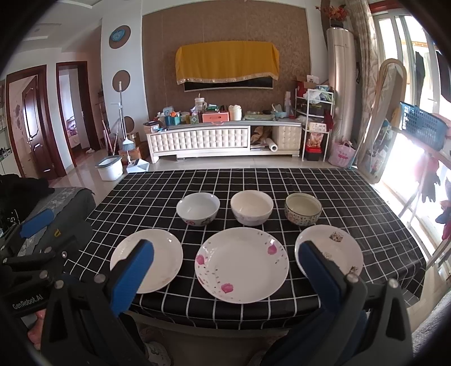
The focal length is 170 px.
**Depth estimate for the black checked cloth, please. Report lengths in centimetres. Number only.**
56.6

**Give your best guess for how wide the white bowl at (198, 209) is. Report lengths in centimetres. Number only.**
11.4

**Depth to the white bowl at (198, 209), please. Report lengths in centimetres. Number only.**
48.5

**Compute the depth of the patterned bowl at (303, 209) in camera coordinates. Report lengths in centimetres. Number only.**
44.1

